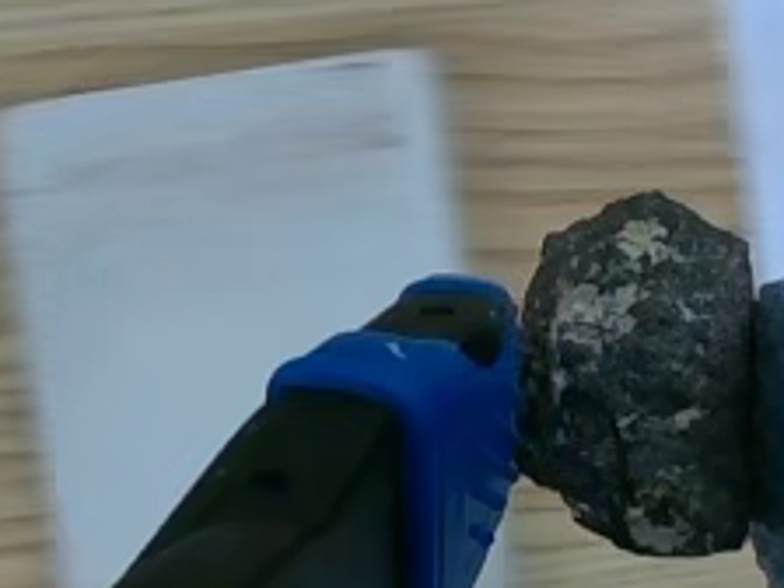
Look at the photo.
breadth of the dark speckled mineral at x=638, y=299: 0.9 in.
